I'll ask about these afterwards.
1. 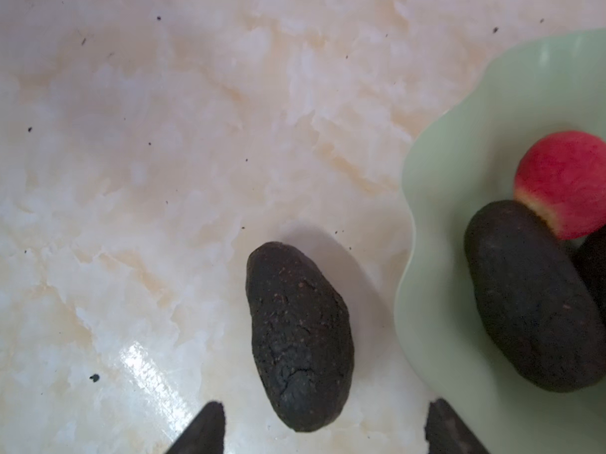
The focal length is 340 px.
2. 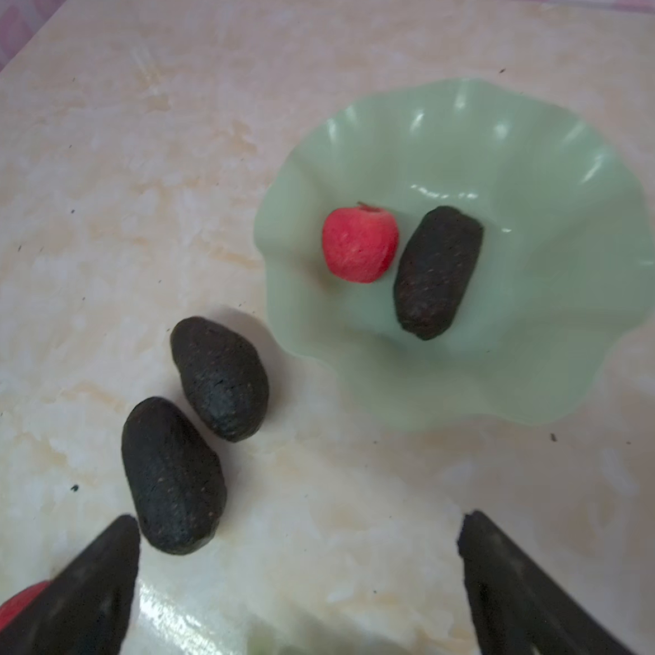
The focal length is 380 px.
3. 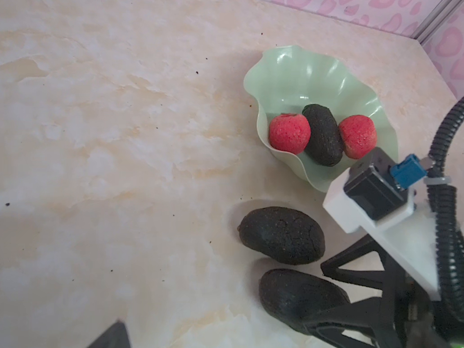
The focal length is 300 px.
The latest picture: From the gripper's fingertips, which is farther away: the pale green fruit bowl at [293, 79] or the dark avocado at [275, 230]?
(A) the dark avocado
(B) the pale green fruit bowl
(B)

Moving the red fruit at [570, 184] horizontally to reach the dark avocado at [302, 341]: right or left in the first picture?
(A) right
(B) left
(B)

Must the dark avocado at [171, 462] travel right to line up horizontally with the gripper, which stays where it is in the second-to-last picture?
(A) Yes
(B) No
(A)

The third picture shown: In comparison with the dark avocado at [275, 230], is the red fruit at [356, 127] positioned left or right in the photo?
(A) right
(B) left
(A)

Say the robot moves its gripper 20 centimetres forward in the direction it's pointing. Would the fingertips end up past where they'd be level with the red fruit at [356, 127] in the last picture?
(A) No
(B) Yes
(A)

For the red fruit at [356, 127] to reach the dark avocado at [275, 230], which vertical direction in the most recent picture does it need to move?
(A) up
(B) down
(B)

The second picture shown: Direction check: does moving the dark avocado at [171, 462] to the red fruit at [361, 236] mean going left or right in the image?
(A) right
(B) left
(A)

